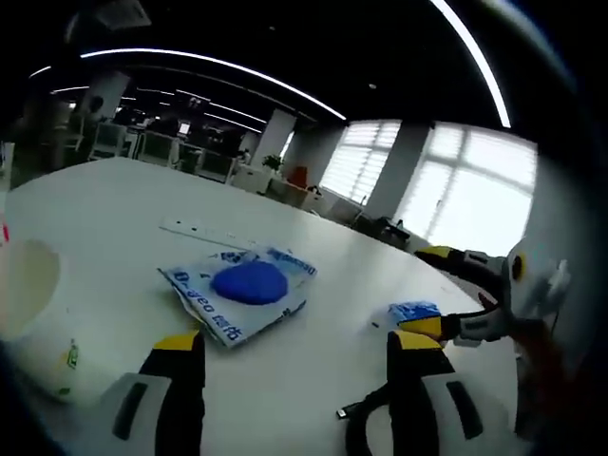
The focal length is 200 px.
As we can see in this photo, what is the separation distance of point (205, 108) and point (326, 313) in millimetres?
3882

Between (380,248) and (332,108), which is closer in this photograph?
(380,248)

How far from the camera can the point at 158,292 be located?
16.9cm

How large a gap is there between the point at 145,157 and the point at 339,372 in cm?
287.0

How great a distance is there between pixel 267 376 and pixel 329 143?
5366mm

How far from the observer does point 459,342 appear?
148 millimetres

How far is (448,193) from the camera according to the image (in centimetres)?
192.4

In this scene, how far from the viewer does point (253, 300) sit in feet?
0.697

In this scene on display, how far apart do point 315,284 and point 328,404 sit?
225 mm

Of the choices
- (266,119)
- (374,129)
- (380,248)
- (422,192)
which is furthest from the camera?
(266,119)

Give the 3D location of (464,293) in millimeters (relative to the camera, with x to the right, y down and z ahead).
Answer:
(1208, 381, 1079)

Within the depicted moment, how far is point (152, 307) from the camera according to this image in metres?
0.148

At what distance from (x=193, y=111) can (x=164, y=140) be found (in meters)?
1.255

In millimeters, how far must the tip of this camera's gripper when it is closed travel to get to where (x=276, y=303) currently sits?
107

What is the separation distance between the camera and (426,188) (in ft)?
7.438

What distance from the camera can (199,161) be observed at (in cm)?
243.8

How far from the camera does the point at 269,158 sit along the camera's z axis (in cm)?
367.3

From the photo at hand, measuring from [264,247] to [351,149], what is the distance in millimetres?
4378

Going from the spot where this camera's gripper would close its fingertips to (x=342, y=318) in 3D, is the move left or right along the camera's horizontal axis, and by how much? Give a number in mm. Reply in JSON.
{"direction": "right", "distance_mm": 65}

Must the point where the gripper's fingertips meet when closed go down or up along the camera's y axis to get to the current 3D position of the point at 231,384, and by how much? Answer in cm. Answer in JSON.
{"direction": "down", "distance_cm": 6.2}

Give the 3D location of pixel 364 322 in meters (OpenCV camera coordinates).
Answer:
(0.102, 0.129, 0.290)

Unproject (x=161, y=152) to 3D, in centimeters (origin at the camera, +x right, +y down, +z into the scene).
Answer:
(-172.8, -111.0, 189.3)

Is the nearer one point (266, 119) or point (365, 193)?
point (365, 193)

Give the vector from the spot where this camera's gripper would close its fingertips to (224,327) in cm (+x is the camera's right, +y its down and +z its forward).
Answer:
(-6.3, 2.5, 3.1)

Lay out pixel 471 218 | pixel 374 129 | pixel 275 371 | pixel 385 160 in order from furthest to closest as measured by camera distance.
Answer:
pixel 374 129
pixel 385 160
pixel 471 218
pixel 275 371

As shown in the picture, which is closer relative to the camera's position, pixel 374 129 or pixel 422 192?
pixel 422 192

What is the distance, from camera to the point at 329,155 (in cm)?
465.6
